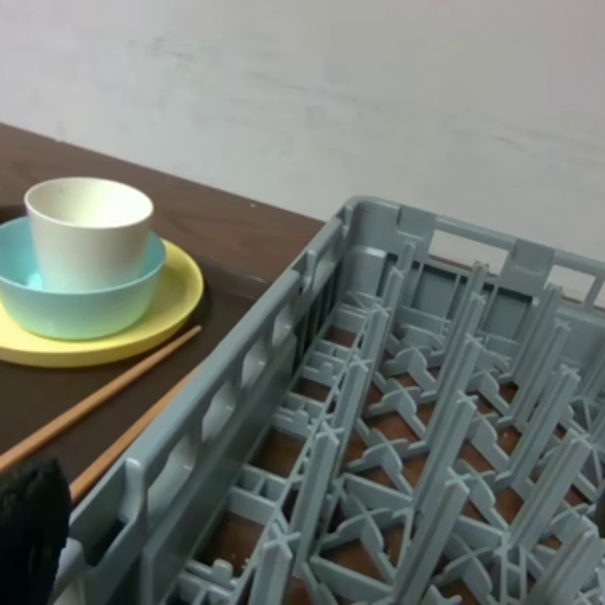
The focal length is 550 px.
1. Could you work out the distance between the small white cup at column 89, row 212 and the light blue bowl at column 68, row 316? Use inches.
2.9 in.
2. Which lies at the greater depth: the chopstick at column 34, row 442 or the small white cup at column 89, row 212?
The small white cup.
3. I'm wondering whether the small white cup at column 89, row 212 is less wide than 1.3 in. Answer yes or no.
No.
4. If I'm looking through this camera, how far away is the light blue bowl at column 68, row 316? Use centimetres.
34.5 cm.
